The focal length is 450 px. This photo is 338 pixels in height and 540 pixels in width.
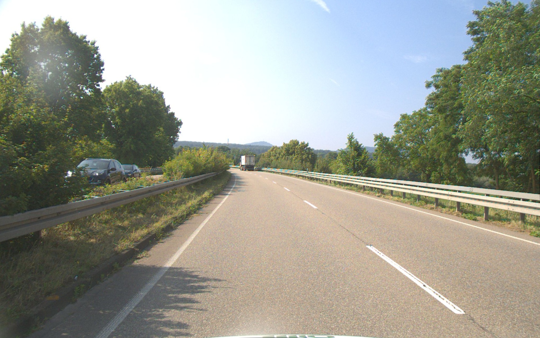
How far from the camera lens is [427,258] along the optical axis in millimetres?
7786

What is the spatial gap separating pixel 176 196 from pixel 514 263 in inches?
486

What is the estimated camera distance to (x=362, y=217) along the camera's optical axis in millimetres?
13893

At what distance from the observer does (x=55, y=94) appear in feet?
145

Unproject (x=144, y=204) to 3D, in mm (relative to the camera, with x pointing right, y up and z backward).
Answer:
(-3633, -1029, -12730)

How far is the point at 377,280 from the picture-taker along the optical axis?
6290 millimetres

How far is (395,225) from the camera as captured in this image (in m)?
12.1

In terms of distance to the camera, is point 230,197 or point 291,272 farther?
point 230,197

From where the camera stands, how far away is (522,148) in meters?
30.4

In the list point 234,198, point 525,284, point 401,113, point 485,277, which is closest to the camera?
point 525,284

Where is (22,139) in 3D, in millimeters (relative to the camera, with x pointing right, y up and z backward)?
(-3324, 333, -5985)

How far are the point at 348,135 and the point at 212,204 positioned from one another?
1169 inches

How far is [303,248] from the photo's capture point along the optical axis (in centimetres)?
867

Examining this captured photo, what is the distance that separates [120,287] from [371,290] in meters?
3.18

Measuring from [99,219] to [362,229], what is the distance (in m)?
6.08

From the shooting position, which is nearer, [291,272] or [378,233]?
[291,272]

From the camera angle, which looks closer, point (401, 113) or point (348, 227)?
point (348, 227)

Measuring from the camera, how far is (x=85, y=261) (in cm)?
614

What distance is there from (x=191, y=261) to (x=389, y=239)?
4506 millimetres

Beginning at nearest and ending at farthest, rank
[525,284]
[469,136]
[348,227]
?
[525,284], [348,227], [469,136]

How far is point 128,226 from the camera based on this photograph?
9.55 metres

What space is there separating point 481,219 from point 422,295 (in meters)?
9.74

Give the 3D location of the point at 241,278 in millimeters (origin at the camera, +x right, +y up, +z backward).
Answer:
(-459, -1492, -6324)
